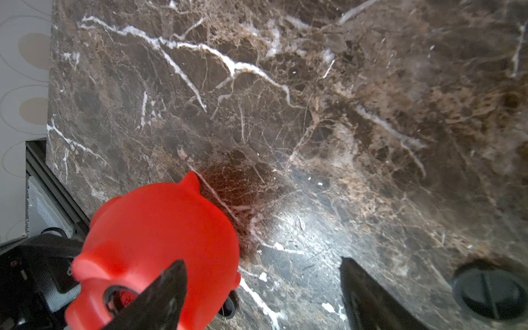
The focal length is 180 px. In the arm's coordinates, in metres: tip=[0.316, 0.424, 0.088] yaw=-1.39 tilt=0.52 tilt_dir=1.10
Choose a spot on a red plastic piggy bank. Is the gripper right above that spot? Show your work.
Red plastic piggy bank: pixel (156, 226)
Going straight down, the gripper lands at: (299, 214)
Gap right in the image ≈ -0.079 m
Gap up in the image ≈ 0.005 m (measured in the arm's xy plane; from this camera angle, the point appears below the landing spot)
Image right, in the arm's axes = (cos(yaw), sin(yaw)) = (cos(-1.39), sin(-1.39)) = (0.180, -0.984)
Image up, in the arm's axes = (-sin(yaw), cos(yaw)) = (0.984, 0.180)
Move = gap right × image right + gap up × image up = -0.079 × (0.180, -0.984) + 0.005 × (0.984, 0.180) = (-0.009, 0.079) m
New position = tip + move = (0.316, 0.424) + (-0.009, 0.079) = (0.307, 0.503) m
Distance to move = √((-0.009)² + 0.079²) = 0.080 m
Lined up (within 0.02 m)? 0.080 ≥ 0.02, so no
